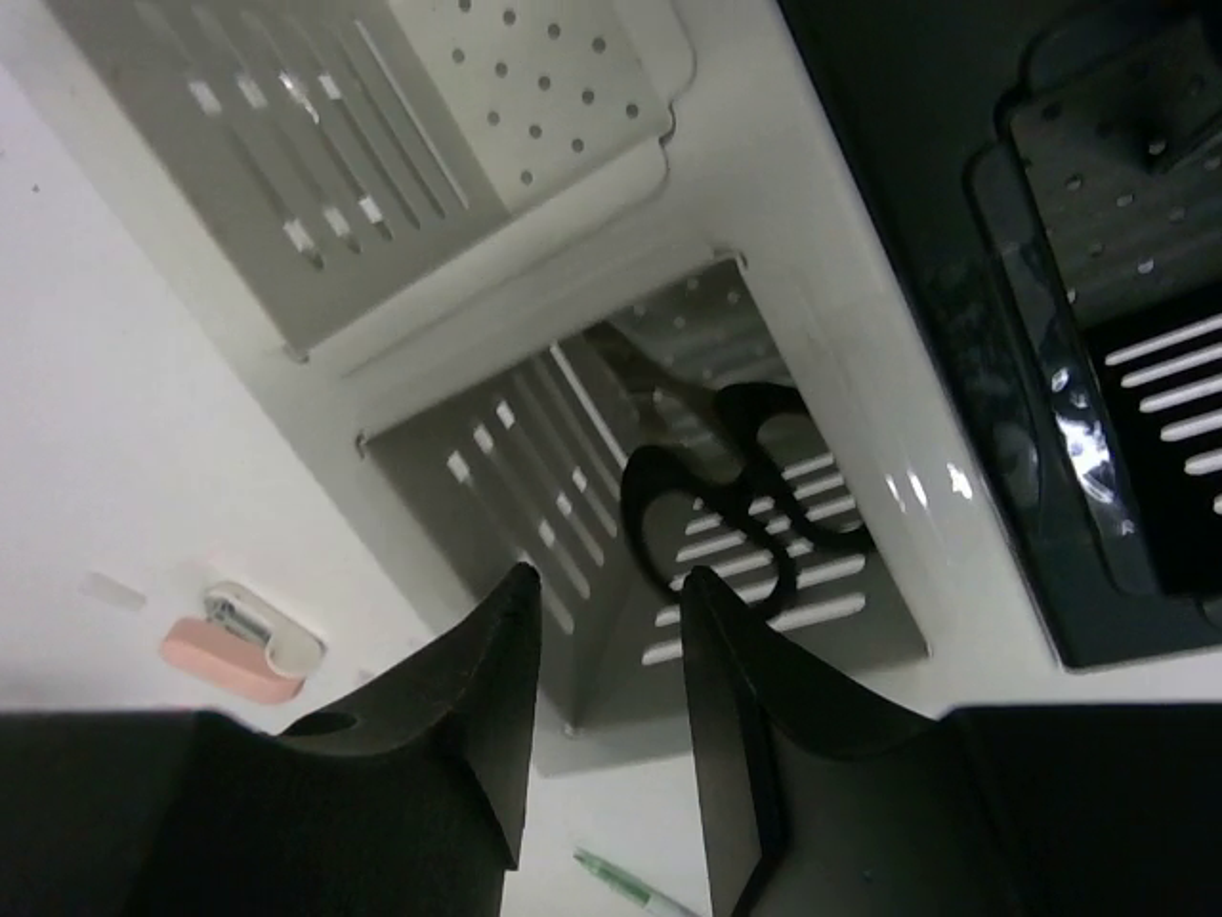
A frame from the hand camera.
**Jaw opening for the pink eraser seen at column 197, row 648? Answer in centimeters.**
2.3 cm.

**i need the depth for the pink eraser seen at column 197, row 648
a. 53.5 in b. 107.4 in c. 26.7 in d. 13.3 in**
d

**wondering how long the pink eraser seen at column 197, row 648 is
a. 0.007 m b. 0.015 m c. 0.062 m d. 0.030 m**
c

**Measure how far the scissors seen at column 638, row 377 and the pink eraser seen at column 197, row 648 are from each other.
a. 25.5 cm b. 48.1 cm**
a

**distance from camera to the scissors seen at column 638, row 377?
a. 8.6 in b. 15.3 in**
a

